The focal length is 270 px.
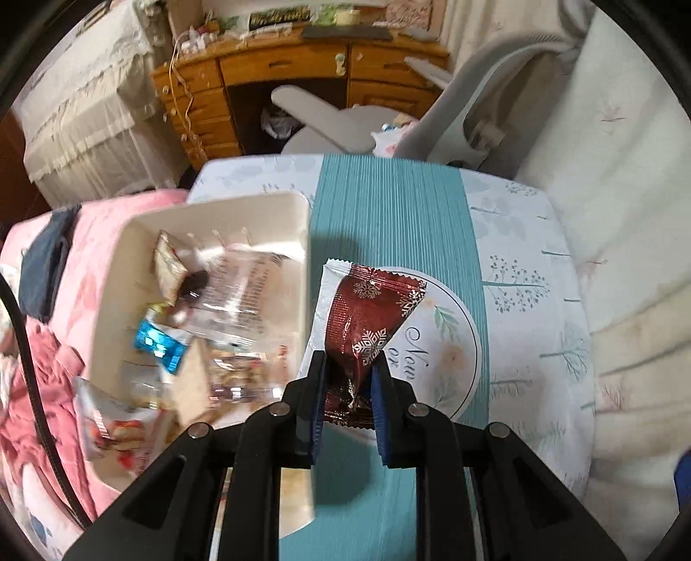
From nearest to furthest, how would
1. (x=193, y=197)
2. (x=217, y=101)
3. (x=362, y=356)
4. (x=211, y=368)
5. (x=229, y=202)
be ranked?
(x=362, y=356) < (x=211, y=368) < (x=229, y=202) < (x=193, y=197) < (x=217, y=101)

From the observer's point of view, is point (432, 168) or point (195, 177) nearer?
point (432, 168)

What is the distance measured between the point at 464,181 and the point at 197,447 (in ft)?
1.549

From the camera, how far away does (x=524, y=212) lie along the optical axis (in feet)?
1.217

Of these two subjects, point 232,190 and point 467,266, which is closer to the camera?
point 467,266

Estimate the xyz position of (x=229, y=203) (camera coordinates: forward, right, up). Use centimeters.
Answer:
(25.8, -12.3, 9.6)

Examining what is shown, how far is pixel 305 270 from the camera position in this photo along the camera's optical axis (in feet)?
0.724

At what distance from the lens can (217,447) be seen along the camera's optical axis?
0.218ft

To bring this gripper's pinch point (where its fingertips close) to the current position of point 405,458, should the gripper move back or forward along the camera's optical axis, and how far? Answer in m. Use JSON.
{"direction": "back", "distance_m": 0.065}

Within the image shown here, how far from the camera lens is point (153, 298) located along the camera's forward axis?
0.969 feet

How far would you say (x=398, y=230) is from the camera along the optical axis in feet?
1.122

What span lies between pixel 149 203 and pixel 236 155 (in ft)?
2.451

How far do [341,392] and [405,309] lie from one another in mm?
49

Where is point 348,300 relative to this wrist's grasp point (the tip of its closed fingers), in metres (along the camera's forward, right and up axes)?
(-0.001, 0.002, 0.031)

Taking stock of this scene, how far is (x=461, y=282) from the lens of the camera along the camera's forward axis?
316mm

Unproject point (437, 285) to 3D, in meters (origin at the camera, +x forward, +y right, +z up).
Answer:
(0.314, 0.115, 0.009)

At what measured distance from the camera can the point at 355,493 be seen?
221 mm

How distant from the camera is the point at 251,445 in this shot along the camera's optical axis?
63mm

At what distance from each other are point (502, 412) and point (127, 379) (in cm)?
44.8

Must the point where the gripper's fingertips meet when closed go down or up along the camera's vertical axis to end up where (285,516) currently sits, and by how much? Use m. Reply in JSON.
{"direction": "down", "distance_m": 0.169}

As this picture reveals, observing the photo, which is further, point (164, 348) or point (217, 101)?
point (217, 101)

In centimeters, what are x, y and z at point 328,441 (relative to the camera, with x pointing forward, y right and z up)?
(24.4, -1.5, -15.4)

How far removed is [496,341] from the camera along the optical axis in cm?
28.7

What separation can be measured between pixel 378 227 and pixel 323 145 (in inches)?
19.92

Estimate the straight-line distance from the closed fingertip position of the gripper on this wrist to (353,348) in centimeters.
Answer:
1.6

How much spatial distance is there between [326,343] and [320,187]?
0.302 m

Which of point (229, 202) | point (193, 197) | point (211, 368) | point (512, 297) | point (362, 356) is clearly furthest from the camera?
point (193, 197)
